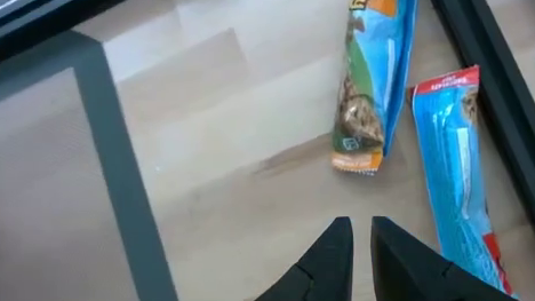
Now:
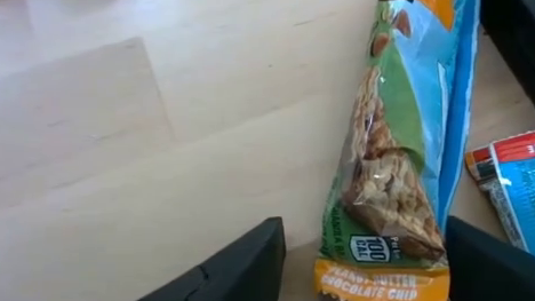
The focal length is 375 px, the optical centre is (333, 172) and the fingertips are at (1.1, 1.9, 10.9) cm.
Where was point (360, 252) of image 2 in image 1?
[347, 145]
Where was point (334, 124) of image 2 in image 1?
[336, 71]
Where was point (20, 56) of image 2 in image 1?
[174, 45]
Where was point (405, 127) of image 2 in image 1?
[362, 84]
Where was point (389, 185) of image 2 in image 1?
[356, 113]
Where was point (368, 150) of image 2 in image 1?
[345, 97]
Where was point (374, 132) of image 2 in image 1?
[347, 87]
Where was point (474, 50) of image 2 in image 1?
[413, 27]
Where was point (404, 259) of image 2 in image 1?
[364, 147]
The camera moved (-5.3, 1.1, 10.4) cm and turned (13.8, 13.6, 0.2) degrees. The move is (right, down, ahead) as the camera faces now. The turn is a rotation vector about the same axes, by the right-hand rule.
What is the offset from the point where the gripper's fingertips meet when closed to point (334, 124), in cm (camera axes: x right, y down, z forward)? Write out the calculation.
Same point in image 1: (336, 71)
Lens distortion: small
Without the rotation = (336, 71) rotated by (-13.8, -13.6, -0.2) degrees = (246, 163)
Shift in x = 246 - 334 = -88 px
Pixels from centre = 246 - 333 = -87 px
Depth = (focal length * move right - pixels from centre * move ahead) / shift = (375 * (-5.3) - (-87) * 10.4) / (-88) = (-1987.5 - (-904.8)) / (-88) = -1082.7 / (-88) = 12.3 cm
Right of the camera = (x - centre x) * depth / focal length = (334 - 333) * 12.3 / 375 = 0.0 cm
Down from the camera = (y - centre y) * depth / focal length = (124 - 172) * 12.3 / 375 = -1.6 cm
Offset = (right, down, depth) - fingertips = (0.0, -1.6, 12.3) - (1.1, 1.9, 10.9) = (-1.1, -3.5, 1.4) cm
Would the fingertips close on that exact spot? no
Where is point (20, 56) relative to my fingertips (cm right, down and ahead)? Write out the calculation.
Same point in image 1: (174, 45)
Lens distortion: small
Without the rotation = (174, 45) rotated by (-13.8, -13.6, -0.2) degrees = (67, 130)
Shift in y = 130 - 56 = 74 px
Pixels from centre = 130 - 172 = -42 px
Depth = (focal length * move down - pixels from centre * move ahead) / shift = (375 * 1.1 - (-42) * 10.4) / 74 = (412.5 - (-436.8)) / 74 = 849.3 / 74 = 11.5 cm
Right of the camera = (x - centre x) * depth / focal length = (20 - 333) * 11.5 / 375 = -9.6 cm
Down from the camera = (y - centre y) * depth / focal length = (56 - 172) * 11.5 / 375 = -3.6 cm
Offset = (right, down, depth) - fingertips = (-9.6, -3.6, 11.5) - (1.1, 1.9, 10.9) = (-10.7, -5.5, 0.6) cm
Would the fingertips close on that exact spot? no
